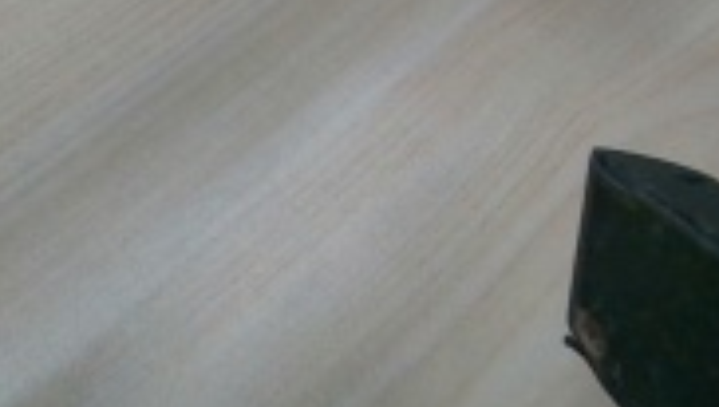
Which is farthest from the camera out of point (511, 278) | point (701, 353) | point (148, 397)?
point (511, 278)

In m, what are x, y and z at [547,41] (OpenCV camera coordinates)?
(0.036, -0.032, 0.177)

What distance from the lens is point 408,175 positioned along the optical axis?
0.505ft

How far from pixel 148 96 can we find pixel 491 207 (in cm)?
6.3

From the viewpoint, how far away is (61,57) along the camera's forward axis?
15.2 centimetres

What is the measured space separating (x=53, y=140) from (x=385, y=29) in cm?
6.8

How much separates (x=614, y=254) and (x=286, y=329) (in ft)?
0.196

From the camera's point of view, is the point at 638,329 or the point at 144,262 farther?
the point at 144,262

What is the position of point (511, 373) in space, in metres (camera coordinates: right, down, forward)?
(0.022, 0.026, 0.139)

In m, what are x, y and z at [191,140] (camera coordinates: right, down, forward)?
(-0.030, -0.011, 0.149)

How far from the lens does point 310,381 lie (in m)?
0.131

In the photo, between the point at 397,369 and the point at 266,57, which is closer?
the point at 397,369

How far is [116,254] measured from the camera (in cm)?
13.5

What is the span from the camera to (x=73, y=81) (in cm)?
15.0

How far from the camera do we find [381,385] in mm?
134

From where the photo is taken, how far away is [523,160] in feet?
0.527

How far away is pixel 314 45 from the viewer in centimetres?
16.5

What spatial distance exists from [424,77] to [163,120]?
50 millimetres

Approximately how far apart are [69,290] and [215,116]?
42 millimetres

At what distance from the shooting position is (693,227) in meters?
0.079

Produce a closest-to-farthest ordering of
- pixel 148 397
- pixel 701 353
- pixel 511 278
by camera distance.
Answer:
pixel 701 353 → pixel 148 397 → pixel 511 278

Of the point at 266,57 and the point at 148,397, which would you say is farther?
the point at 266,57

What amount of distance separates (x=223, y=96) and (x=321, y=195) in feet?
0.087
